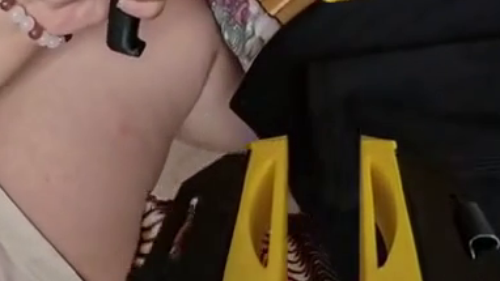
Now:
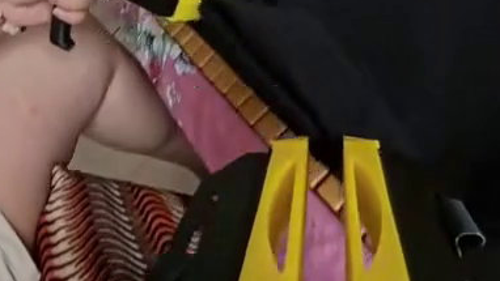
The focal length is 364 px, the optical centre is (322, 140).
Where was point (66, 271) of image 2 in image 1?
out of view
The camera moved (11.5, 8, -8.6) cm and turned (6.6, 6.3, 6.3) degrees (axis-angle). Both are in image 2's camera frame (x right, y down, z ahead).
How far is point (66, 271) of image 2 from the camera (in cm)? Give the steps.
In image 1: out of view, so can't triangulate
Estimated depth ≈ 27.2 cm
